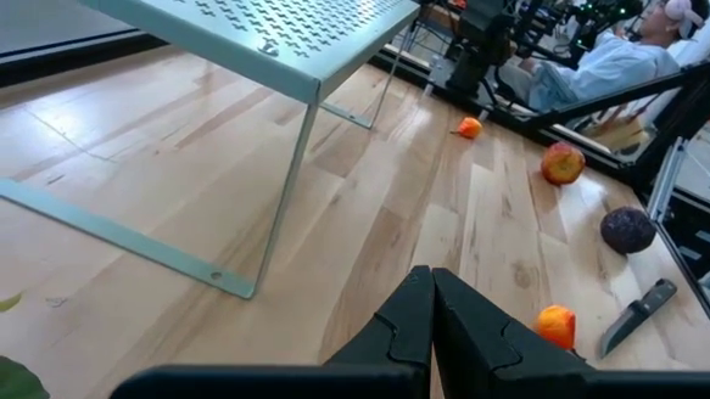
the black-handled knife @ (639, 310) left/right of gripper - Right.
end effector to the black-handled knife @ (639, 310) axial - 25.2 cm.
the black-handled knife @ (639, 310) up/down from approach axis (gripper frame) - 16.7 cm down.
